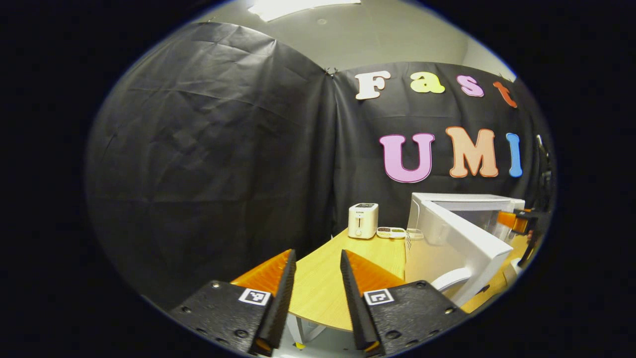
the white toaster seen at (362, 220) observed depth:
676 mm.
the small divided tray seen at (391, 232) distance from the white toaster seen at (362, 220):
189 mm.
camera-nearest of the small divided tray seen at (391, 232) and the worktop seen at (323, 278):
The worktop.
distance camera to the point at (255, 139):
525 mm.
